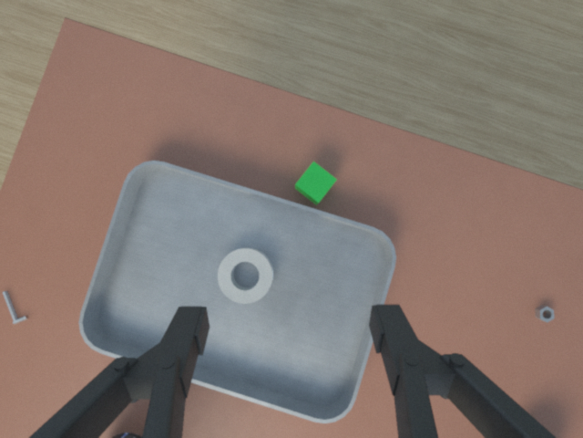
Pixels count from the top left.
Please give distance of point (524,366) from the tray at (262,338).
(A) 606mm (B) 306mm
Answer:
B
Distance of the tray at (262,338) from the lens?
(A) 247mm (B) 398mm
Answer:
B
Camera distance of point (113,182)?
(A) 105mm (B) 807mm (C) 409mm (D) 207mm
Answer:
C
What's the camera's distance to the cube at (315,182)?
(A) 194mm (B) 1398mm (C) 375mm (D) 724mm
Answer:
C
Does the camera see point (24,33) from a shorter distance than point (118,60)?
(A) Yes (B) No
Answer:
B
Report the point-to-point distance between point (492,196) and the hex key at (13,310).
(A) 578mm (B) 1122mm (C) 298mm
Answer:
A
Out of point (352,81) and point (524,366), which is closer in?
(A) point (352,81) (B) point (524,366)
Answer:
B
